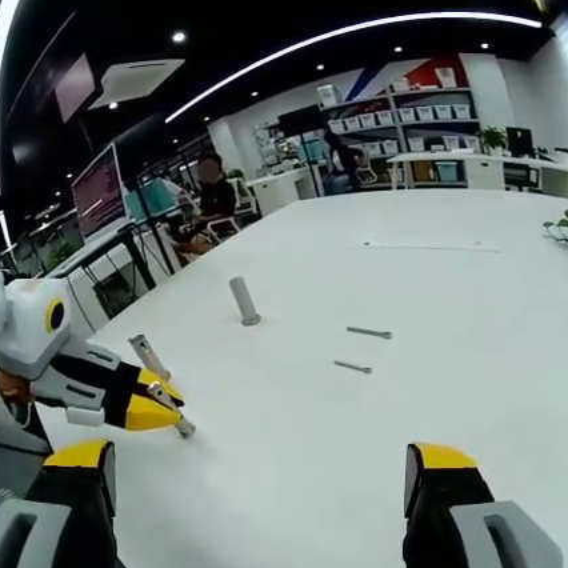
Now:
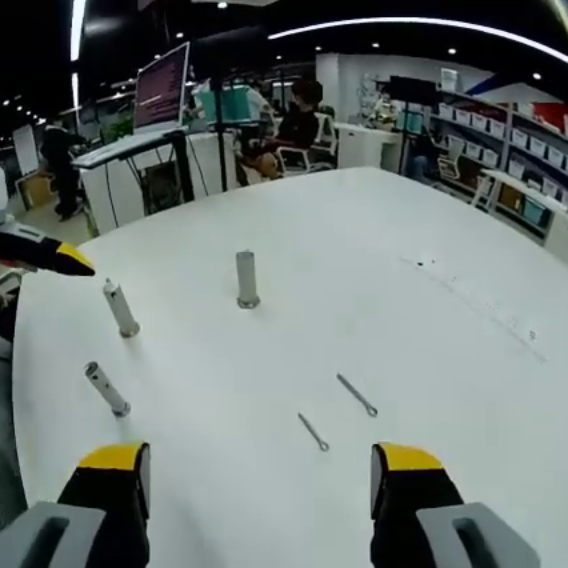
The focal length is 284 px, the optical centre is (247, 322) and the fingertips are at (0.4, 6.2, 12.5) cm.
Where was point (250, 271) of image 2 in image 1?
[244, 293]
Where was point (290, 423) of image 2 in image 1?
[331, 369]
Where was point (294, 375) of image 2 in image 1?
[315, 343]
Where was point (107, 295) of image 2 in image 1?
[135, 345]
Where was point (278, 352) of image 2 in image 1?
[294, 337]
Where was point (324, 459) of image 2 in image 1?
[372, 377]
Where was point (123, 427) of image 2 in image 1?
[193, 442]
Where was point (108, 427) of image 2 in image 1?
[180, 450]
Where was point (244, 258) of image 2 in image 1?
[237, 283]
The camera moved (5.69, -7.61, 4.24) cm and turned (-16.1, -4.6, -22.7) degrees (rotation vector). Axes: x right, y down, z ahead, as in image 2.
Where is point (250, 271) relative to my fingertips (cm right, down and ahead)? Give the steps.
Same point in image 1: (244, 293)
Lens distortion: small
With the camera's turn undone = (244, 293) rotated by (16.1, 4.6, 22.7) degrees = (296, 215)
Disparity in y = 215 − 271 = -56 px
Pixels from centre = 215 − 322 = -107 px
Depth = (focal length × move down − pixels from centre × move ahead) / disparity = (284 × (-7.61) − (-107) × 4.24) / (-56) = (-2161.24 − (-453.68)) / (-56) = -1707.56 / (-56) = 30.5 cm
Right of the camera = (x − centre x) × depth / focal length = (250 − 247) × 30.5 / 284 = 0.3 cm
Down from the camera = (y − centre y) × depth / focal length = (271 − 322) × 30.5 / 284 = -5.5 cm
Offset = (right, down, depth) − fingertips = (0.3, -5.5, 30.5) − (0.4, 6.2, 12.5) = (-0.1, -11.7, 18.0) cm
If I closed now, would that point be between the fingertips? no
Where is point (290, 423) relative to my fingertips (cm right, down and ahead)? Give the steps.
Same point in image 1: (331, 369)
Lens distortion: small
With the camera's turn undone = (331, 369) rotated by (16.1, 4.6, 22.7) degrees = (344, 324)
Disparity in y = 324 − 423 = -99 px
Pixels from centre = 324 − 322 = 2 px
Depth = (focal length × move down − pixels from centre × move ahead) / disparity = (284 × (-7.61) − 2 × 4.24) / (-99) = (-2161.24 − 8.48) / (-99) = -2169.72 / (-99) = 21.9 cm
Right of the camera ≈ 3.5 cm
Down from the camera ≈ 8.2 cm
Offset = (right, down, depth) − fingertips = (3.5, 8.2, 21.9) − (0.4, 6.2, 12.5) = (3.1, 2.0, 9.4) cm
If I closed now, would that point be between the fingertips? no
